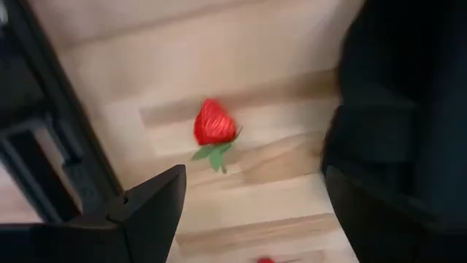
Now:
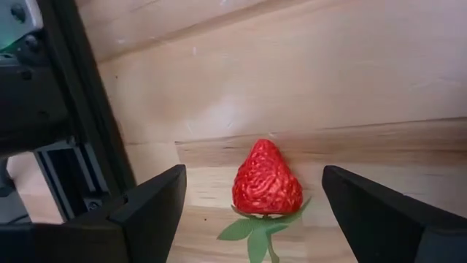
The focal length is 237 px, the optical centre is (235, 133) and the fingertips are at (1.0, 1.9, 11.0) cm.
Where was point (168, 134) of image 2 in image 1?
[132, 104]
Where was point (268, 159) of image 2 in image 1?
[214, 110]
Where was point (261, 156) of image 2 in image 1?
[210, 109]
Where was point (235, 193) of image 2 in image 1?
[196, 134]
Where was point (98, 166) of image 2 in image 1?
[74, 137]
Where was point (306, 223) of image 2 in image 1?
[238, 148]
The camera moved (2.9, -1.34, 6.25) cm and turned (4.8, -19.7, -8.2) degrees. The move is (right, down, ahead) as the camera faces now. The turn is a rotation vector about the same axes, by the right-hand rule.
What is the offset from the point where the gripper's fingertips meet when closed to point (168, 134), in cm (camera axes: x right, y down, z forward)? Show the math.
Match in image 1: (132, 104)
Lens distortion: small
With the camera's turn undone = (132, 104) rotated by (-4.8, 19.7, 8.2) degrees = (223, 118)
Parallax in x = 223 − 168 = 55 px
Pixels from centre = 223 − 235 = -12 px
Depth = (focal length × move right − pixels from centre × move ahead) / parallax = (237 × 2.9 − (-12) × 6.25) / 55 = (687.3 − (-75)) / 55 = 762.3 / 55 = 13.9 cm
Right of the camera = (x − centre x) × depth / focal length = (168 − 235) × 13.9 / 237 = -3.9 cm
Down from the camera = (y − centre y) × depth / focal length = (134 − 133) × 13.9 / 237 = 0.1 cm
From the fingertips = (right, down, depth) − fingertips = (-3.9, 0.1, 13.9) − (1.0, 1.9, 11.0) = (-4.9, -1.8, 2.9) cm
Between the fingers? no
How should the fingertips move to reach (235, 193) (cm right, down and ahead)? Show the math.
Match in image 1: (196, 134)
Lens distortion: small
With the camera's turn undone = (196, 134) rotated by (-4.8, 19.7, 8.2) degrees = (277, 154)
Parallax in x = 277 − 235 = 42 px
Pixels from centre = 277 − 235 = 42 px
Depth = (focal length × move right − pixels from centre × move ahead) / parallax = (237 × 2.9 − 42 × 6.25) / 42 = (687.3 − 262.5) / 42 = 424.8 / 42 = 10.1 cm
Right of the camera = (x − centre x) × depth / focal length = (235 − 235) × 10.1 / 237 = 0.0 cm
Down from the camera = (y − centre y) × depth / focal length = (193 − 133) × 10.1 / 237 = 2.6 cm
From the fingertips = (right, down, depth) − fingertips = (0.0, 2.6, 10.1) − (1.0, 1.9, 11.0) = (-1.0, 0.7, -0.9) cm
Between the fingers? yes
